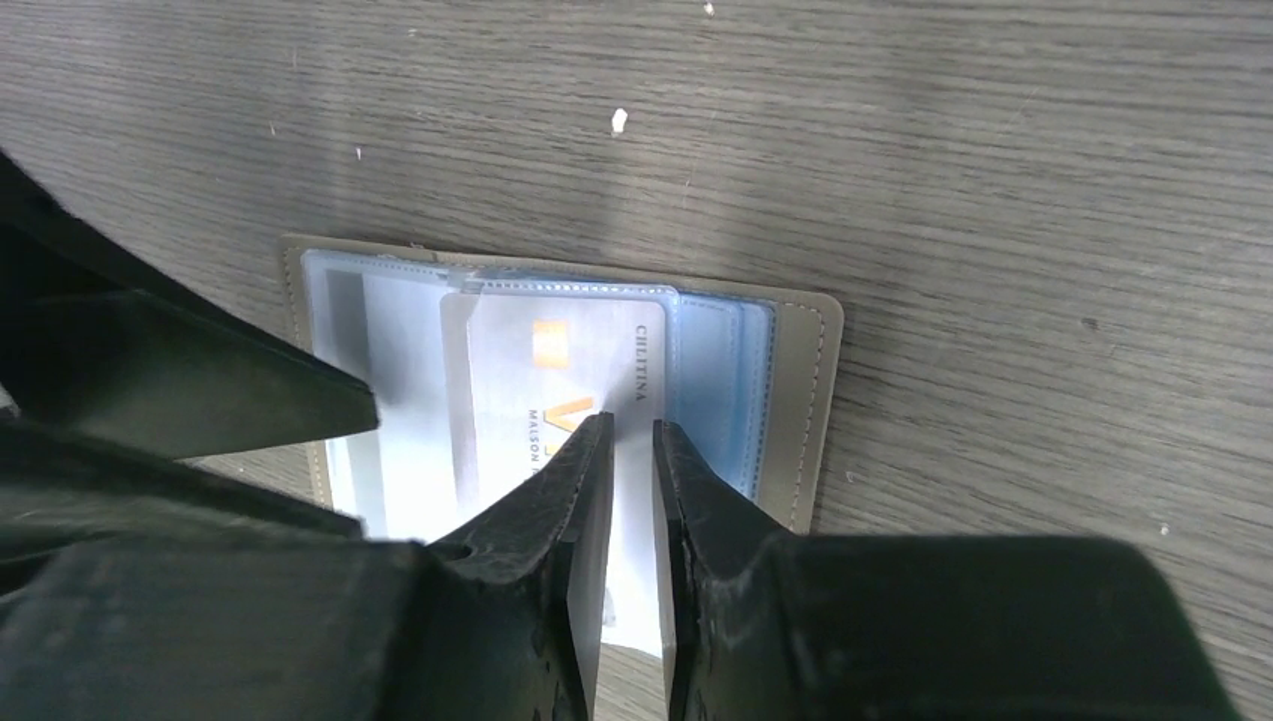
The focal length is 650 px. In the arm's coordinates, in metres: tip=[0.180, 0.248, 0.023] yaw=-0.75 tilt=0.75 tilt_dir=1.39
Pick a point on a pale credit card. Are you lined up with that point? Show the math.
Pale credit card: pixel (568, 353)
Where the gripper would land if lowered vertically: (634, 431)
Error right in the image ≈ -0.016 m
Error up in the image ≈ 0.018 m
Image right, in the arm's axes = (cos(yaw), sin(yaw)) = (cos(-0.75), sin(-0.75)) = (0.732, -0.682)
Image up, in the arm's axes = (-sin(yaw), cos(yaw)) = (0.682, 0.732)
Move = error right * image right + error up * image up = -0.016 * (0.732, -0.682) + 0.018 * (0.682, 0.732) = (0.001, 0.024) m
New position = tip + move = (0.180, 0.248) + (0.001, 0.024) = (0.181, 0.272) m
Length of the move = sqrt(0.001^2 + 0.024^2) = 0.024 m
Lined up (within 0.02 m)? 0.024 >= 0.02, so no
